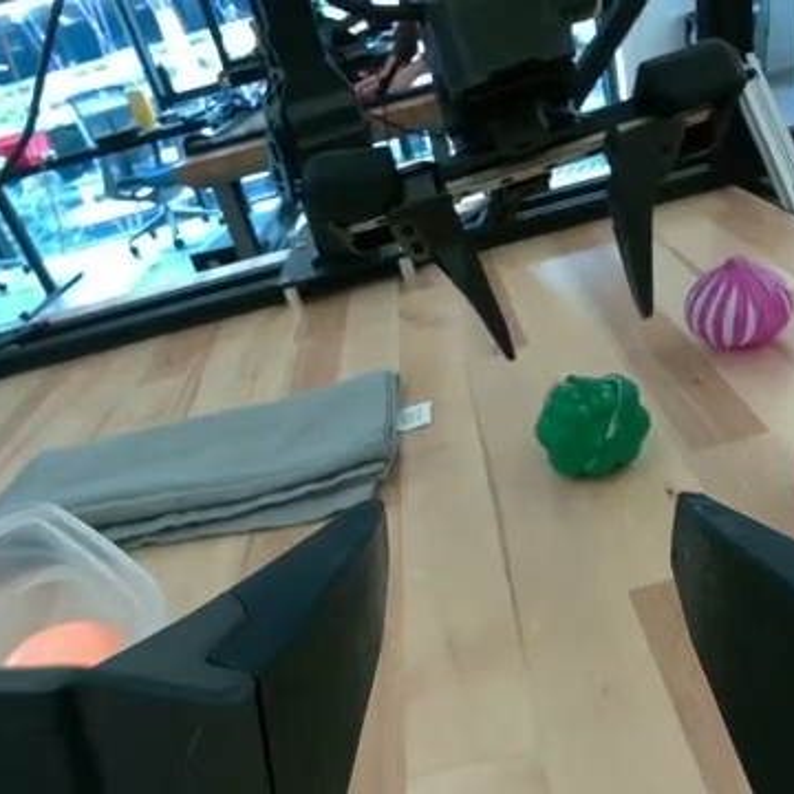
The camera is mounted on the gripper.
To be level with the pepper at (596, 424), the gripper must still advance 0.200 meters.
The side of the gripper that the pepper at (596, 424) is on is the right.
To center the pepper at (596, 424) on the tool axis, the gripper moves 0.050 meters right and 0.062 meters down.
